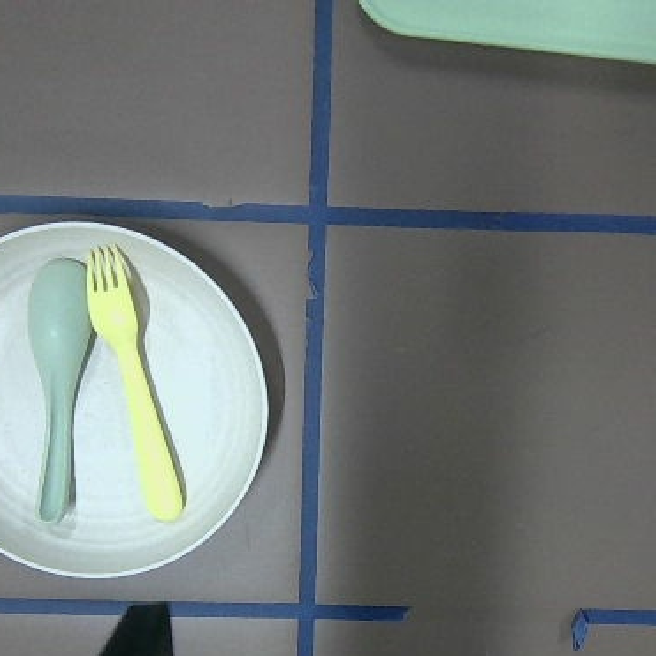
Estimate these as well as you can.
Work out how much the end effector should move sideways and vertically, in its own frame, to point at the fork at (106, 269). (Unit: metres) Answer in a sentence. It's 0.155 m to the left and 0.059 m up in the gripper's frame.
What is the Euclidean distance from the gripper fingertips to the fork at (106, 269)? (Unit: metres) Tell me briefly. About 0.348 m from the fork.
